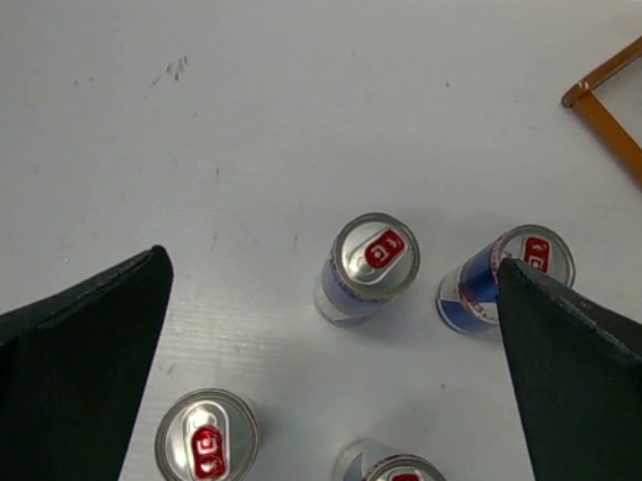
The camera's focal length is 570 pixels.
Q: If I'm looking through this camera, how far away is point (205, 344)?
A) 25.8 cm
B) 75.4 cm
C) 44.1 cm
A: C
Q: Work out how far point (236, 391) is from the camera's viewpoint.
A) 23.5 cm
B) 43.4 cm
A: B
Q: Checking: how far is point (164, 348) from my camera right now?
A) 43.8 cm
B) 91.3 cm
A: A
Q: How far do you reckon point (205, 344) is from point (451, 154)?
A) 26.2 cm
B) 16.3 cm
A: A
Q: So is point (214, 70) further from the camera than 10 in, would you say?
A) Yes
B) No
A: A
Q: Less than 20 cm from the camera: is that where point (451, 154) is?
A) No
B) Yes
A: A
